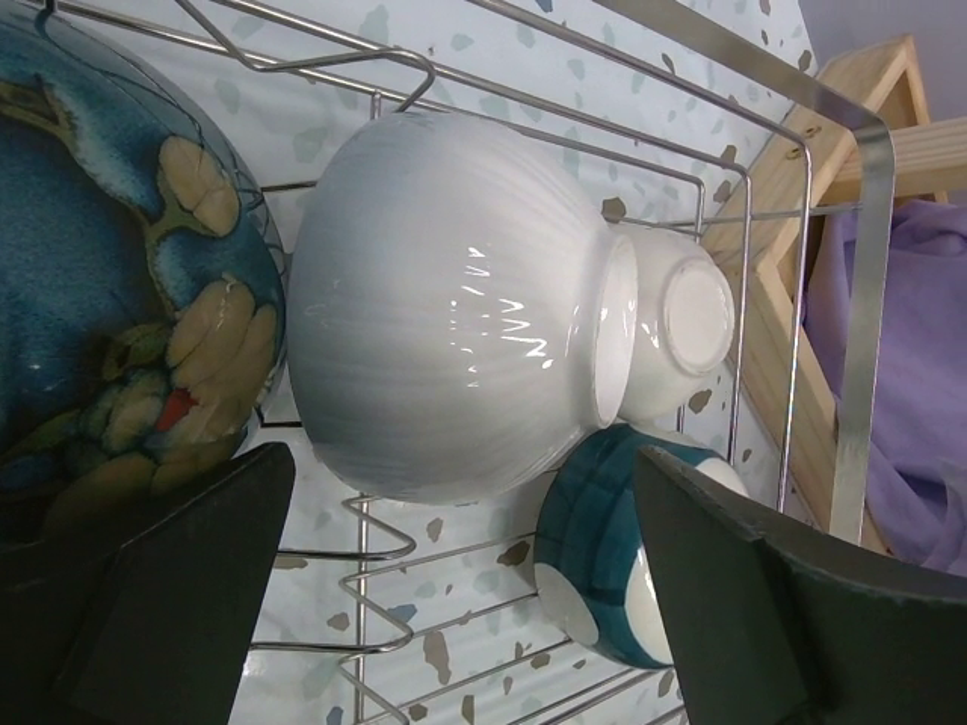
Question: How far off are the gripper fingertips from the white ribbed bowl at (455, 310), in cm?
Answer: It's 4.1 centimetres.

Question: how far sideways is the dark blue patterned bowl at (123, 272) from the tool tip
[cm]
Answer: Best guess: 5.0 centimetres to the left.

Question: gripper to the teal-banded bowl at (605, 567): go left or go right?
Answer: Looks like right.

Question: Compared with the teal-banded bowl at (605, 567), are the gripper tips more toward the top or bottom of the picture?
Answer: The gripper tips are closer to the top edge than the teal-banded bowl at (605, 567).

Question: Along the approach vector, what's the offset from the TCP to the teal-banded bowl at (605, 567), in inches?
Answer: 0.7 inches in the pointing direction.

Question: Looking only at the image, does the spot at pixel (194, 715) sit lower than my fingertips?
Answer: Yes.

